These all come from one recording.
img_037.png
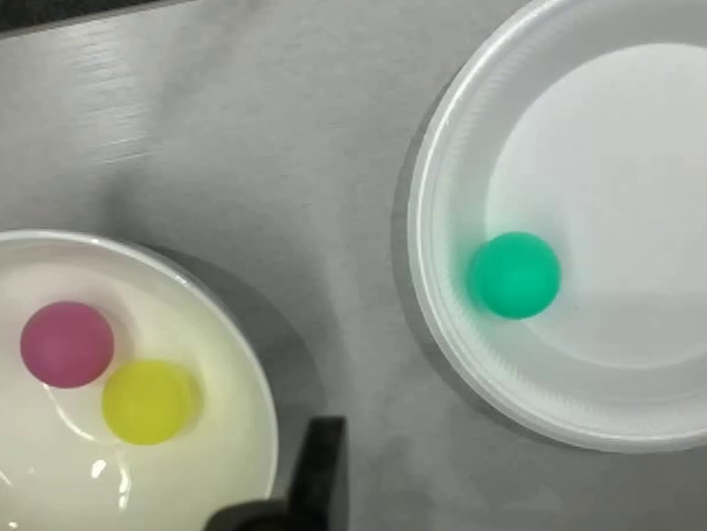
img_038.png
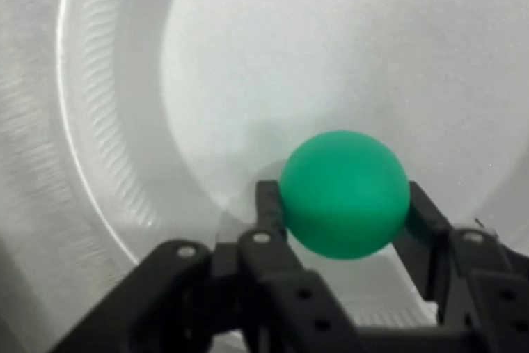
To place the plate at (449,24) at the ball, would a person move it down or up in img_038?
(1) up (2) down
2
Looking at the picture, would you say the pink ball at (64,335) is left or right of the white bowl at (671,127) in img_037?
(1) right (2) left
2
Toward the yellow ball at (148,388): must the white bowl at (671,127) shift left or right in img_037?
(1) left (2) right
1
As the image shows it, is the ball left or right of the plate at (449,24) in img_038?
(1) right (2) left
2
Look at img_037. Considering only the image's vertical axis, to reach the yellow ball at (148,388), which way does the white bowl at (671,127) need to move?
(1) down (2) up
1
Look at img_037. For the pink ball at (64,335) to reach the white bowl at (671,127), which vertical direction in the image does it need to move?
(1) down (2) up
2
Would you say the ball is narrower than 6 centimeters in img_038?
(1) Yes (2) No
1
